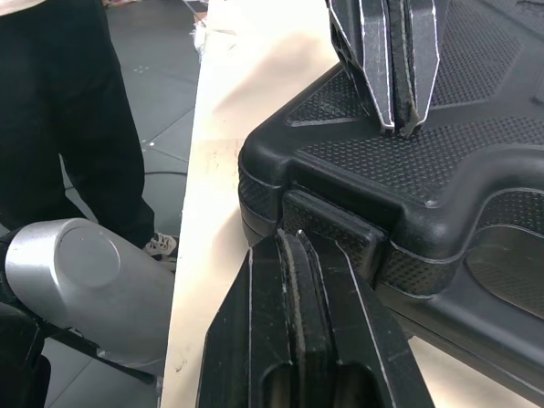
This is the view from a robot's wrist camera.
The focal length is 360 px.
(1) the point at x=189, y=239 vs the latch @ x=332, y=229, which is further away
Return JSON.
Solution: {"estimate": "point at x=189, y=239"}
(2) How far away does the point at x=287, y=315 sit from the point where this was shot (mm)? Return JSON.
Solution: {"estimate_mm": 61}
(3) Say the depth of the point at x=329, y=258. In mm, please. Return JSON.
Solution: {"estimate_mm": 75}
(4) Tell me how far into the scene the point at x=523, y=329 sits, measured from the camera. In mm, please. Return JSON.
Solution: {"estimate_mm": 93}
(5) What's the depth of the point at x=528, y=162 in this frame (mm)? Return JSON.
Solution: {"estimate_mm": 91}
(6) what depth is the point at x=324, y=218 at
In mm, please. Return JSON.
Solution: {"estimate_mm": 98}
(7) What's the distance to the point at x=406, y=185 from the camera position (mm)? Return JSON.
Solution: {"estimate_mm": 89}
